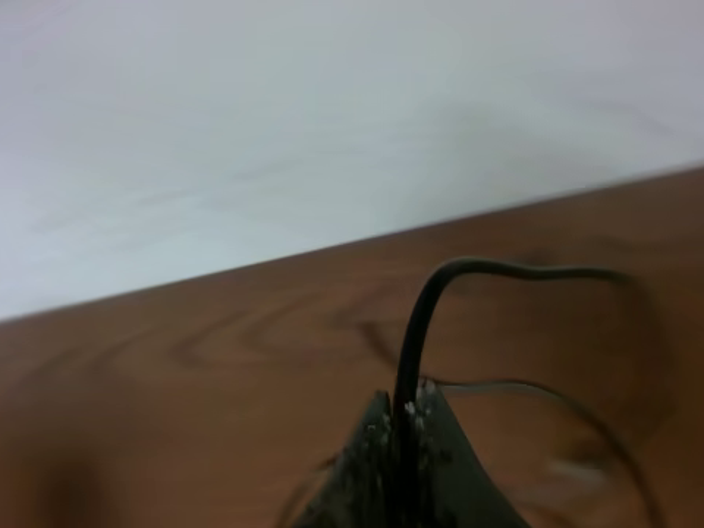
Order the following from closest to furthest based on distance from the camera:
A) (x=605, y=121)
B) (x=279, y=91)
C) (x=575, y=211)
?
(x=279, y=91), (x=605, y=121), (x=575, y=211)

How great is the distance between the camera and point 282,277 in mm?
592

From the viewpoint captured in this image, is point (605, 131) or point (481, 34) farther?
point (605, 131)

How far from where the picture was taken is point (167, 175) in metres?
0.49

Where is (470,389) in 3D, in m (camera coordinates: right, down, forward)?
(0.114, 0.121, 0.450)

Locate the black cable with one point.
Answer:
(423, 314)

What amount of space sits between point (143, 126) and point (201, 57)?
0.09 meters

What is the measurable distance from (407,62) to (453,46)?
0.04 m

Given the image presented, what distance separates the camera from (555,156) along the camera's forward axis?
48.7 cm

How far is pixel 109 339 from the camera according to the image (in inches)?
24.31

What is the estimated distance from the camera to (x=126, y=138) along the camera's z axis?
0.45 metres

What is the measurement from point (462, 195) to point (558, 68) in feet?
0.55

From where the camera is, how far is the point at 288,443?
18.68 inches

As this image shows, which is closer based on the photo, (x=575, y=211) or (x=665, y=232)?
(x=665, y=232)

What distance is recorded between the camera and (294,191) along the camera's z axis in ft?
1.68

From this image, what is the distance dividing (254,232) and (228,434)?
22.1 cm

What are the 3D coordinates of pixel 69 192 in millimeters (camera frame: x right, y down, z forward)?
(-281, -71, 500)

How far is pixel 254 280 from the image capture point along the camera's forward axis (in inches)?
23.68
